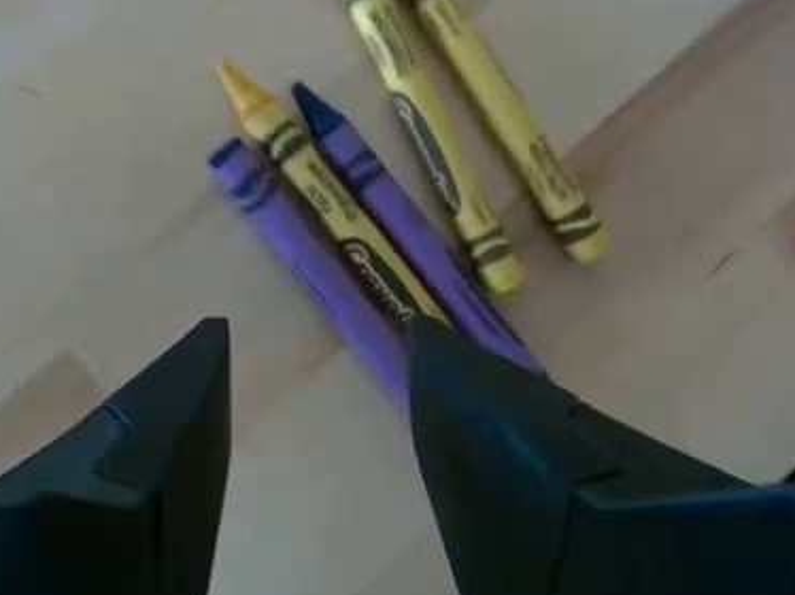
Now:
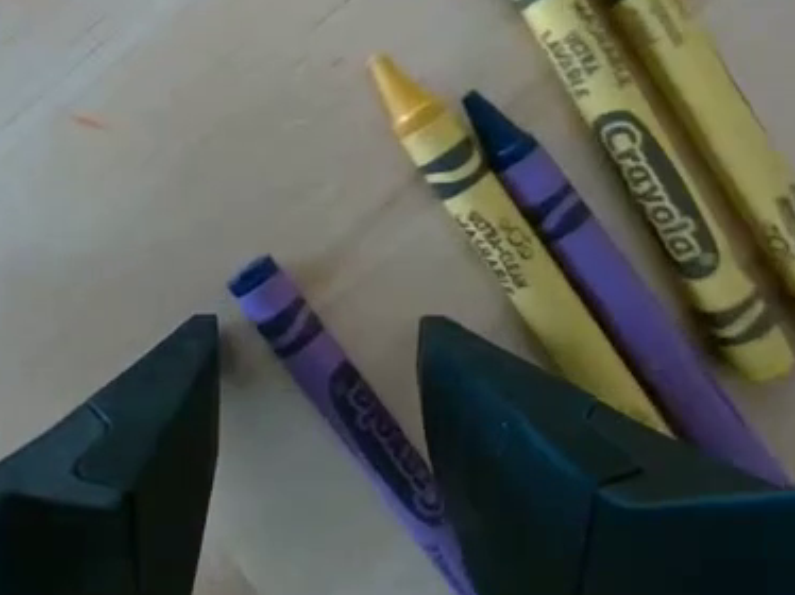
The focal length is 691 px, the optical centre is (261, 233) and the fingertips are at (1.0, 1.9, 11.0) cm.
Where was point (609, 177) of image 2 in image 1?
[403, 138]
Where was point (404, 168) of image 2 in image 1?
[254, 136]
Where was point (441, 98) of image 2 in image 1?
[272, 89]
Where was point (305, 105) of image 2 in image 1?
[183, 85]
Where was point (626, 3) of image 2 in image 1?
[421, 6]
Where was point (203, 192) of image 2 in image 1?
[109, 150]
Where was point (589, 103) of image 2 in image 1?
[391, 82]
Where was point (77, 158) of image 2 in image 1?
[18, 119]
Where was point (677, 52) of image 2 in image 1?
[457, 42]
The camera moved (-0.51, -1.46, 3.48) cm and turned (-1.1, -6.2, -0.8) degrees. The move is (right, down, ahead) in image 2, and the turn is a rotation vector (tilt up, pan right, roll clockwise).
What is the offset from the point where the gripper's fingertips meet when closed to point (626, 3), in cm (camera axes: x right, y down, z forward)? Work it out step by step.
In image 1: (421, 6)
Lens distortion: small
Corrected for the turn = (421, 6) rotated by (1.1, 6.2, 0.8) degrees = (507, -14)
Parallax in x = 507 - 626 = -119 px
Pixels from centre = 507 - 261 = 246 px
Depth = (focal length * move right - pixels from centre * move ahead) / parallax = (691 * (-0.51) - 246 * 3.48) / (-119) = (-352.41 - 856.08) / (-119) = -1208.49 / (-119) = 10.2 cm
Right of the camera = (x - centre x) * depth / focal length = (626 - 261) * 10.2 / 691 = 5.4 cm
Down from the camera = (y - centre y) * depth / focal length = (3 - 233) * 10.2 / 691 = -3.4 cm
From the fingertips = (right, down, depth) - fingertips = (5.4, -3.4, 10.2) - (1.0, 1.9, 11.0) = (4.4, -5.3, -0.8) cm
Is that point where the fingertips would close? no
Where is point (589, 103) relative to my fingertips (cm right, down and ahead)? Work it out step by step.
In image 1: (391, 82)
Lens distortion: small
Corrected for the turn = (391, 82) rotated by (1.1, 6.2, 0.8) degrees = (473, 66)
Parallax in x = 473 - 589 = -116 px
Pixels from centre = 473 - 261 = 212 px
Depth = (focal length * move right - pixels from centre * move ahead) / parallax = (691 * (-0.51) - 212 * 3.48) / (-116) = (-352.41 - 737.76) / (-116) = -1090.17 / (-116) = 9.4 cm
Right of the camera = (x - centre x) * depth / focal length = (589 - 261) * 9.4 / 691 = 4.5 cm
Down from the camera = (y - centre y) * depth / focal length = (103 - 233) * 9.4 / 691 = -1.8 cm
From the fingertips = (right, down, depth) - fingertips = (4.5, -1.8, 9.4) - (1.0, 1.9, 11.0) = (3.5, -3.7, -1.6) cm
Is that point where the fingertips would close? no
